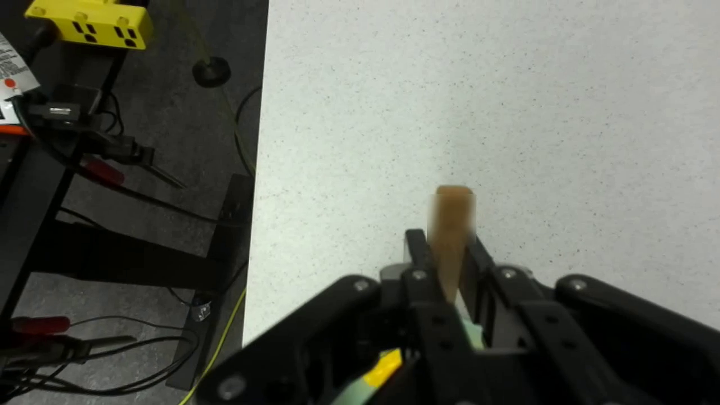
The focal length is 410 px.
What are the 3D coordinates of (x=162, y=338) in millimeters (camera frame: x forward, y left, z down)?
(1078, 519, 355)

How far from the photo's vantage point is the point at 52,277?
1152 mm

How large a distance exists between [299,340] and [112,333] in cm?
124.1

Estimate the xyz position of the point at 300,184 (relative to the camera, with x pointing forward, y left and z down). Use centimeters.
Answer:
(40.2, 5.9, -1.8)

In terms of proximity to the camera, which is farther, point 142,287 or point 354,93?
point 142,287

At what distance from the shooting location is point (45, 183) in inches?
15.57

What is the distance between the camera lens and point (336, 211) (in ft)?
1.300

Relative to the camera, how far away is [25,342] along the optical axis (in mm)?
397

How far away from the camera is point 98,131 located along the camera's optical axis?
406 millimetres

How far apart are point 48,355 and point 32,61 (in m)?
0.280

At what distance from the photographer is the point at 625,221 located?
0.399m

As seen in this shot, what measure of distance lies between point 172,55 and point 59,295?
0.807 m

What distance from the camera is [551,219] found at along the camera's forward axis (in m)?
0.398

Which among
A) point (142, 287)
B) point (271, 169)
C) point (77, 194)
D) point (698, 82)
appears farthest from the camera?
point (77, 194)

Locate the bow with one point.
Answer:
[474,333]

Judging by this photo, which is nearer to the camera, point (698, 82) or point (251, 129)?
point (698, 82)

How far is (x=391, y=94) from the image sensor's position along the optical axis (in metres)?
0.429

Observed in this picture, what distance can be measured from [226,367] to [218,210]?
1.220 m
